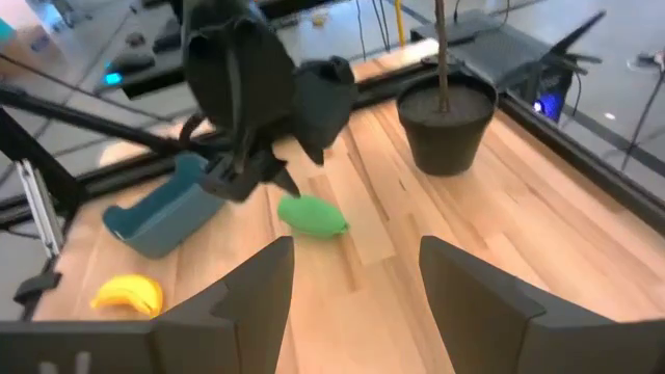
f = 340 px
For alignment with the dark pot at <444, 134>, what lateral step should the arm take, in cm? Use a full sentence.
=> The arm's lateral step to align the jaws with the dark pot at <444, 134> is 12.1cm to the right.
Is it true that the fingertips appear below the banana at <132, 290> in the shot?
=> No.
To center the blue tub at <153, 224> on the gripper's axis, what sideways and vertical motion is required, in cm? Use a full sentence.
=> To center the blue tub at <153, 224> on the tool axis, the gripper moves 23.4cm to the left and 13.5cm down.
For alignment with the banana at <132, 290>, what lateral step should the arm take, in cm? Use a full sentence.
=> The arm's lateral step to align the jaws with the banana at <132, 290> is 24.4cm to the left.
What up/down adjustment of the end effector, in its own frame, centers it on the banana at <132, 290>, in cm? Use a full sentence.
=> For the arm to point straight at the banana at <132, 290>, its up/down shift in the tool frame is 19.5cm down.
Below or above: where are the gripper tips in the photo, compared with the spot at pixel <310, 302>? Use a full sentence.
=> The gripper tips appear above the spot at pixel <310, 302> in the photo.
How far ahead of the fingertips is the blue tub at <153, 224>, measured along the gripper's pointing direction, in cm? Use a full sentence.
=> The fingertips would draw even with the blue tub at <153, 224> after a forward move of 28.5cm.
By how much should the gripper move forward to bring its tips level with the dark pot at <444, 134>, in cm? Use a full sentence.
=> The dark pot at <444, 134> lies ahead of the gripper tips, along the gripper axis, by 29.1cm.
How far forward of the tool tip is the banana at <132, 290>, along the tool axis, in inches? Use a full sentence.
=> The forward offset of the banana at <132, 290> from the gripper's fingertips along the tool axis is 9.1in.
